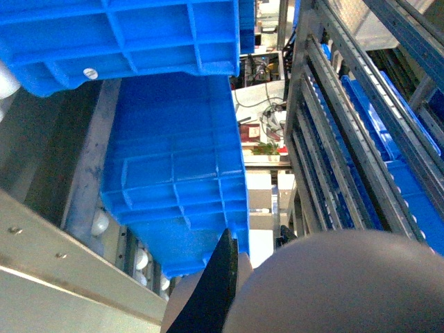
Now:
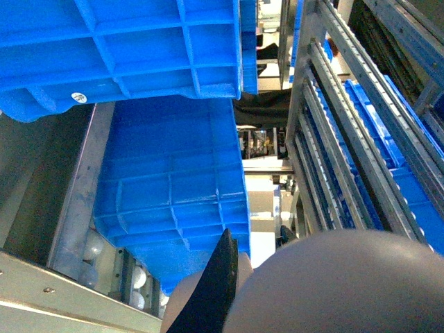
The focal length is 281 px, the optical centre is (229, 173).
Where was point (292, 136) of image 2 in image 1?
[290, 131]
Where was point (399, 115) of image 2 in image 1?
[392, 106]
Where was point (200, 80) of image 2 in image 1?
[202, 57]
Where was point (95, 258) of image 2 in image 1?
[101, 234]
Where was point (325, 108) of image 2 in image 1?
[322, 103]
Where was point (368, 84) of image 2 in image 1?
[363, 77]
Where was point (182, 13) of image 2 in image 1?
out of view
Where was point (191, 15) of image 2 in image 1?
out of view
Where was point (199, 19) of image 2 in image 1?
out of view
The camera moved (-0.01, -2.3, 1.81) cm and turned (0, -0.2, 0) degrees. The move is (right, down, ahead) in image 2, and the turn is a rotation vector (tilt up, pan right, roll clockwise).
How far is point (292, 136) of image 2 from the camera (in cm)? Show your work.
In image 1: (290, 131)
Lens distortion: small
Corrected for the turn = (290, 131) rotated by (0, 0.2, 0) degrees = (291, 131)
Disparity in y = 131 − 136 = -5 px, too small to triangulate
Depth by eye ≈ 105.5 cm
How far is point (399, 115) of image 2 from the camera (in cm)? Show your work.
In image 1: (392, 106)
Lens distortion: small
Corrected for the turn = (392, 106) rotated by (0, 0.2, 0) degrees = (393, 106)
Disparity in y = 106 − 115 = -9 px, too small to triangulate
Depth by eye ≈ 55.9 cm
